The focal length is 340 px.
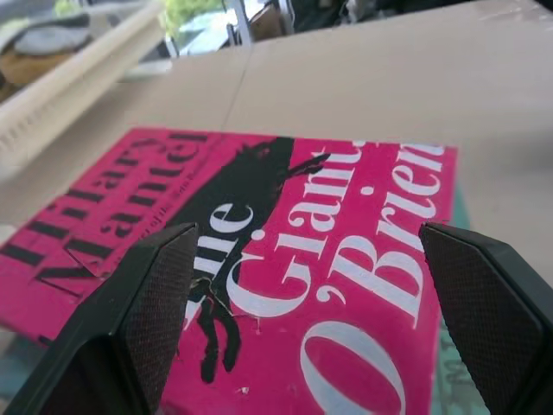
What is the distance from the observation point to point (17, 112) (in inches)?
9.92

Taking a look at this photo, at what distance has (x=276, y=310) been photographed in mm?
132

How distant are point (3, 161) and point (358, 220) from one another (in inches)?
10.60

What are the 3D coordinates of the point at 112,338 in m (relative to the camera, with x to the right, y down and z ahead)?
(-0.028, 0.022, 0.057)

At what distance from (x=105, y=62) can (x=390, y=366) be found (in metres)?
0.397

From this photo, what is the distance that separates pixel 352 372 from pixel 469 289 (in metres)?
0.052

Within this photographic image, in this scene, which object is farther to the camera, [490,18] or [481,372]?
[490,18]

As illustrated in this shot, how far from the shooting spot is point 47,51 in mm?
360

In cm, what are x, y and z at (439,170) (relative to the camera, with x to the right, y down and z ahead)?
(8.2, -1.9, 16.9)

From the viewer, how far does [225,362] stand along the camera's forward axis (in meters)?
0.121

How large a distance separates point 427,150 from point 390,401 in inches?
5.06

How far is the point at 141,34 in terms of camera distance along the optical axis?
43.7 cm

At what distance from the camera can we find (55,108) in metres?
0.295

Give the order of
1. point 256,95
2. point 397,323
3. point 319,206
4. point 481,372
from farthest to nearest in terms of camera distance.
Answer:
point 256,95
point 319,206
point 397,323
point 481,372

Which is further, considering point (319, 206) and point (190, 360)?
point (319, 206)

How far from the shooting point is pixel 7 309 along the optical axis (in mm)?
162

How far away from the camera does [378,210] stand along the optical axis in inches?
6.25

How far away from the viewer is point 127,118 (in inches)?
16.30

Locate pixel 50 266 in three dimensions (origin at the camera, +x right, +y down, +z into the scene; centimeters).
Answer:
(-11.8, 3.0, 17.6)

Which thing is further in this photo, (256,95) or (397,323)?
(256,95)

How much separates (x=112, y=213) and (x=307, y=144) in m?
0.122

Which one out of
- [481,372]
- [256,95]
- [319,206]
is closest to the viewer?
[481,372]

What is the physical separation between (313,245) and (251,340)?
0.049m
